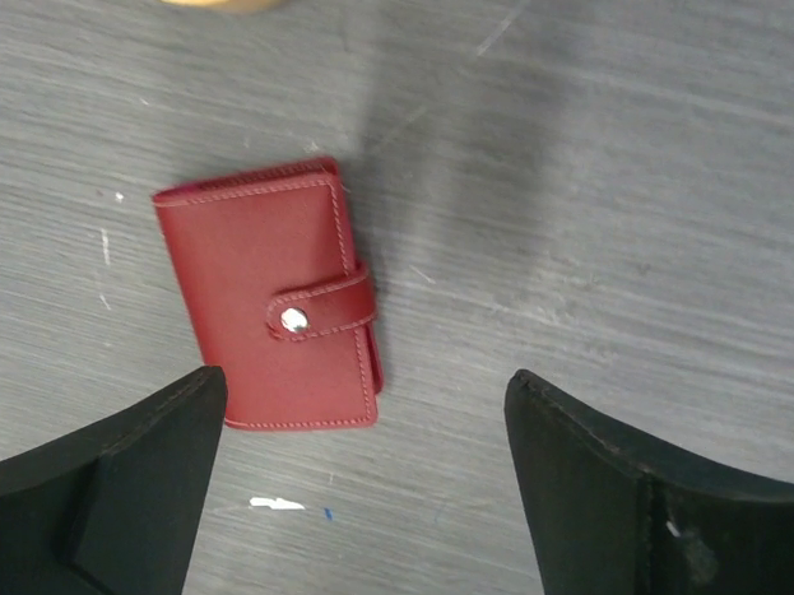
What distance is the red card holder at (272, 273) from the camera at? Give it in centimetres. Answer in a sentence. From where the picture was taken, the red card holder at (272, 273) is about 20.9 centimetres away.
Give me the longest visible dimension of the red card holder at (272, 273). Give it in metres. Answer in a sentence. Based on the photo, the length of the red card holder at (272, 273) is estimated at 0.107 metres.
